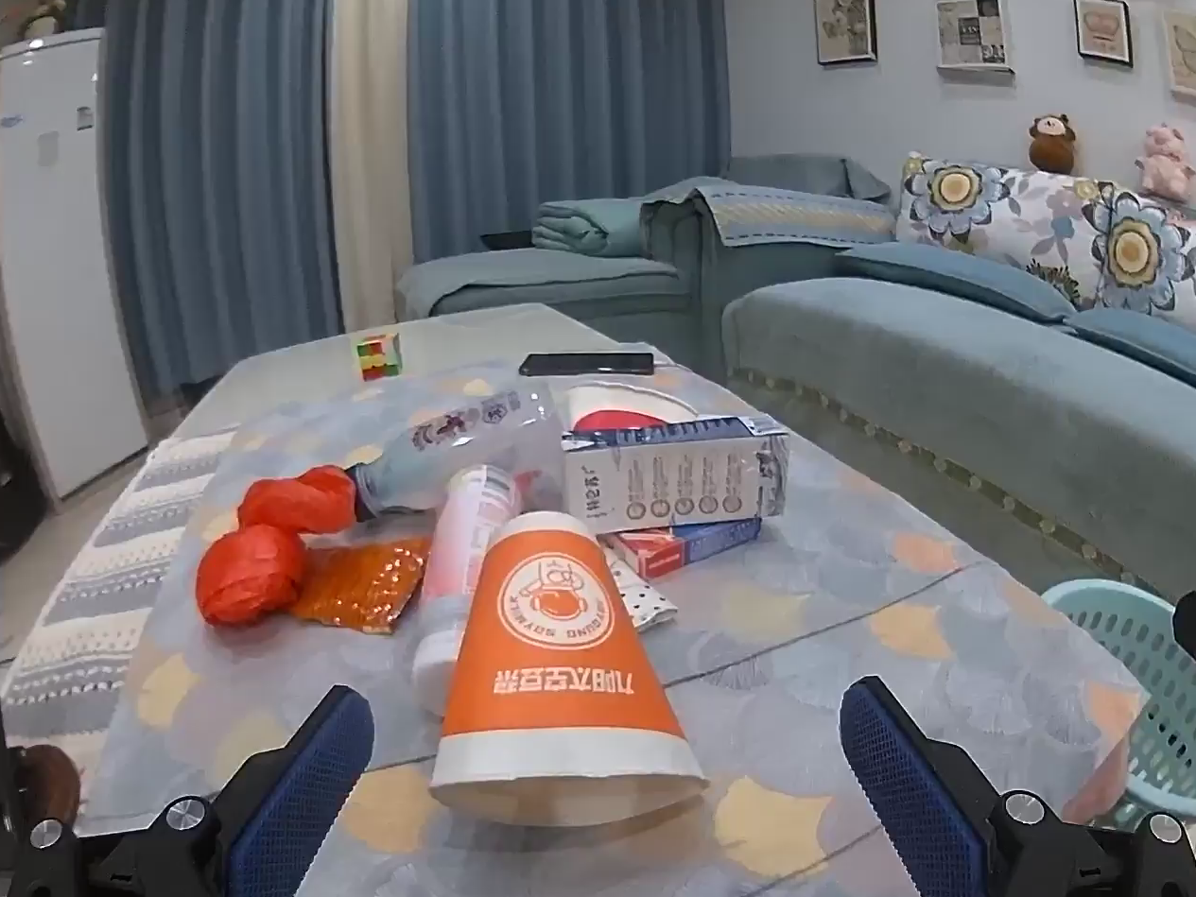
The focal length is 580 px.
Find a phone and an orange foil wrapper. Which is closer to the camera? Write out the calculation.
Phone: pixel (538, 364), depth ≈ 72.5 cm
Orange foil wrapper: pixel (354, 586), depth ≈ 32.6 cm
Depths: 32.6 < 72.5
Closer to the camera: orange foil wrapper
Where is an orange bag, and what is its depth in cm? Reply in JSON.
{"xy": [249, 577], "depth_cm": 29.2}
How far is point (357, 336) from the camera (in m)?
1.067
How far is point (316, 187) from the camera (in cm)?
176.6
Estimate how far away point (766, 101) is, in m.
2.061
